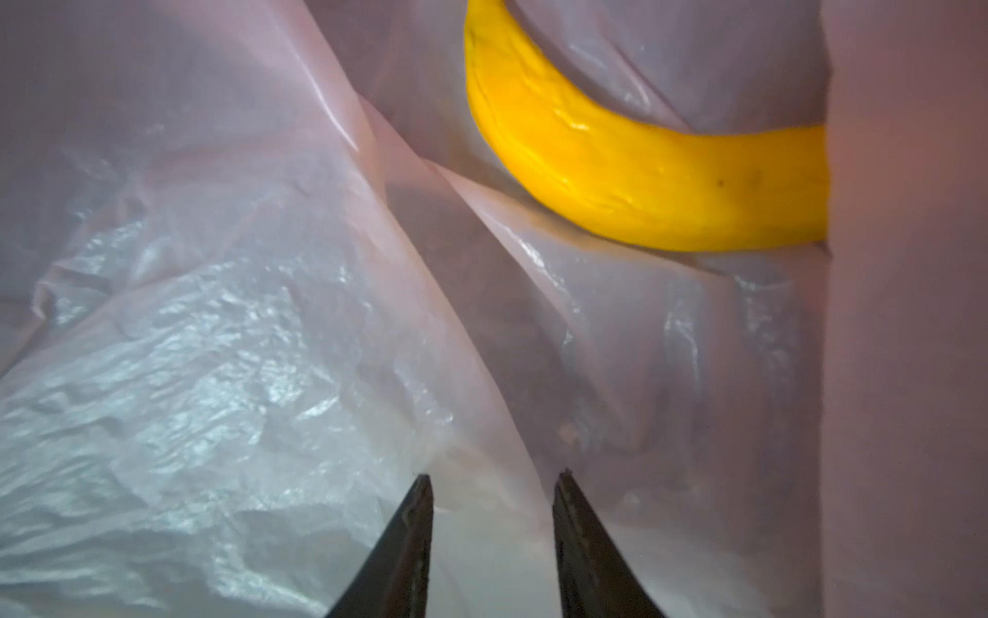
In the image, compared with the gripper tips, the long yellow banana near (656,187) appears higher.
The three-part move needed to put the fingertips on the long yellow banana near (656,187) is 49 mm right, 70 mm up and 39 mm forward.
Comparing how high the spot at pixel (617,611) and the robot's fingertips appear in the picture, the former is lower.
